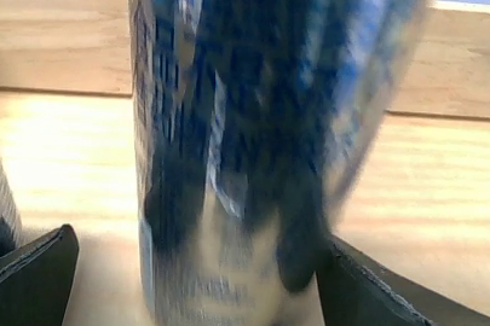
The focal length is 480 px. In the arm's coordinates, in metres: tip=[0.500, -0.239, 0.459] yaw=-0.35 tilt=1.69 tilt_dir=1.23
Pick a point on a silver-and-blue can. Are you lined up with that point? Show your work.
Silver-and-blue can: pixel (278, 3)
Going straight down, the gripper lands at: (191, 269)
Gap right in the picture ≈ 0.005 m
Gap up in the picture ≈ -0.030 m (measured in the arm's xy plane; from this camera angle, the point appears above the landing spot)
Picture right, in the arm's axes = (cos(yaw), sin(yaw)) = (cos(-0.35), sin(-0.35)) = (0.939, -0.343)
Picture up, in the arm's axes = (-sin(yaw), cos(yaw)) = (0.343, 0.939)
Move = gap right × picture right + gap up × picture up = 0.005 × (0.939, -0.343) + (-0.030) × (0.343, 0.939) = (-0.006, -0.030) m
Target = tip + move = (0.500, -0.239) + (-0.006, -0.030) = (0.494, -0.269) m
Length of the move = √((-0.006)² + (-0.030)²) = 0.031 m
Lined up (within 0.02 m)? 0.031 ≥ 0.02, so no
